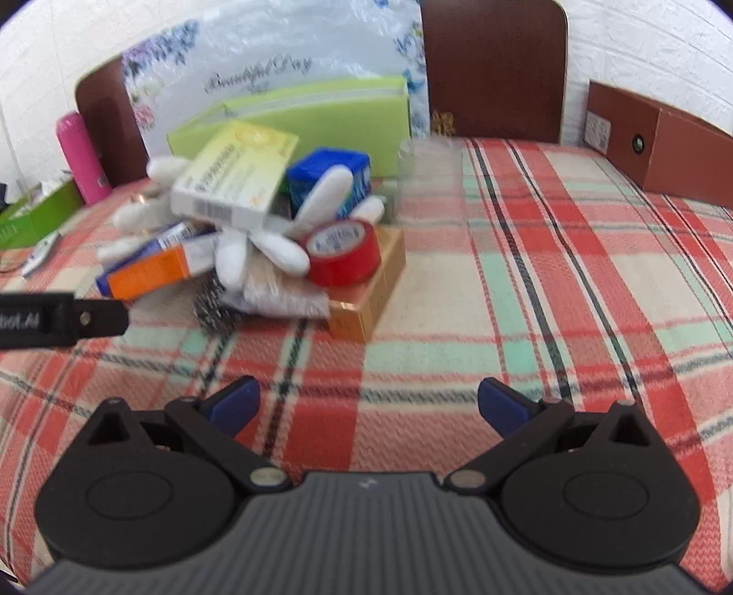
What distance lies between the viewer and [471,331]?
200 millimetres

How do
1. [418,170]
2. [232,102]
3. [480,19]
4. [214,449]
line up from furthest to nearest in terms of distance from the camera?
[232,102] → [480,19] → [418,170] → [214,449]

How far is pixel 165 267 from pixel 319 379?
107 millimetres

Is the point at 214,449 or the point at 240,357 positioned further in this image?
the point at 240,357

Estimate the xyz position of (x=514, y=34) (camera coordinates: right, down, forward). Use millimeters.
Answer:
(203, -361, 331)

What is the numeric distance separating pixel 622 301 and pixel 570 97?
389mm

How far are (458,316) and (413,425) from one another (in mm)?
80

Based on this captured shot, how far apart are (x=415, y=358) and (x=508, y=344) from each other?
0.188ft

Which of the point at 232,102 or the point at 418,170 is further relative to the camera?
the point at 232,102

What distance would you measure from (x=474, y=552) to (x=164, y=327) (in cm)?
25.0

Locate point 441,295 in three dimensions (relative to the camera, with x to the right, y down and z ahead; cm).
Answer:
(5.0, -0.1, 22.5)

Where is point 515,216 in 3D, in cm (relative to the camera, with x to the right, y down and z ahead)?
(13.6, -7.3, 28.6)

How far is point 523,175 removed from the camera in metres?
0.338

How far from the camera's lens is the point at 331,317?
0.193m

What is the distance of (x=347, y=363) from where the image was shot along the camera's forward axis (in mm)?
191

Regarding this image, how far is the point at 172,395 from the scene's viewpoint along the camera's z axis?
179 millimetres

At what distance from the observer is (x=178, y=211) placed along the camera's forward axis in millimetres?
192

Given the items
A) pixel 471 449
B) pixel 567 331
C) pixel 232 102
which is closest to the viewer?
pixel 471 449

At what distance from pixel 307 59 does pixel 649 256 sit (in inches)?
18.78

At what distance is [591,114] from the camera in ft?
1.252

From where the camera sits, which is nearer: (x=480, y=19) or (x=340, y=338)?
(x=340, y=338)

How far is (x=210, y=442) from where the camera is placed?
65 mm

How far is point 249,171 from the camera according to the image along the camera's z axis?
218 mm
